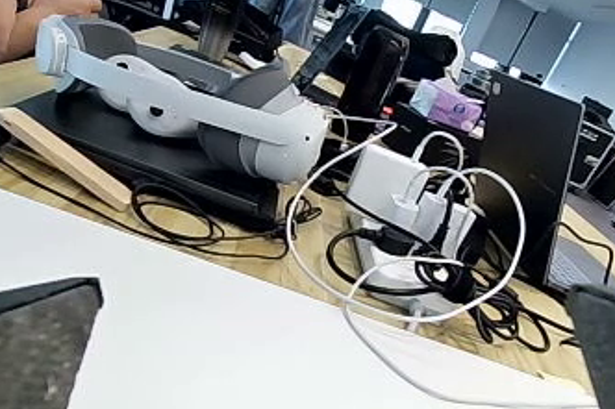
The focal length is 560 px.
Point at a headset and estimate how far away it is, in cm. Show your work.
Position in the image: (258, 128)
Edge pixels: (38, 65), (325, 131)
Size in the image = sqrt((325 - 38)**2 + (131 - 65)**2) = 294 px
Real size ~ 28.9 cm
Depth = focal length * real size / size in the image = 560 * 28.9 / 294 = 55.0 cm
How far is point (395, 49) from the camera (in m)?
1.081
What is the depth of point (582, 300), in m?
0.088
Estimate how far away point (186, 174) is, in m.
0.551
